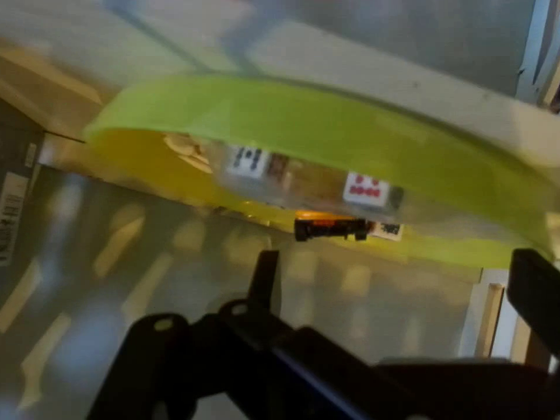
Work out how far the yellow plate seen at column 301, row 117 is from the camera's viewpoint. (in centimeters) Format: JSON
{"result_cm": 11.3}
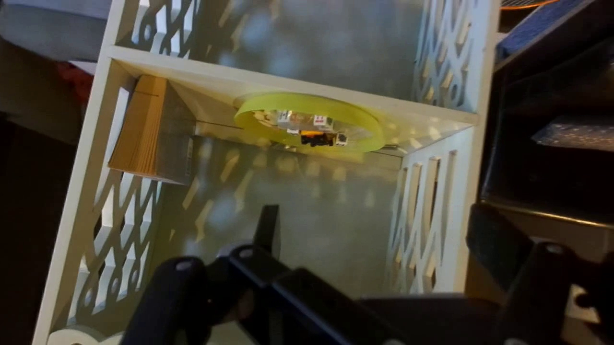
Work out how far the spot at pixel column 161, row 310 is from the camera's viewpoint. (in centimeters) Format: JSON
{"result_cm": 8.9}
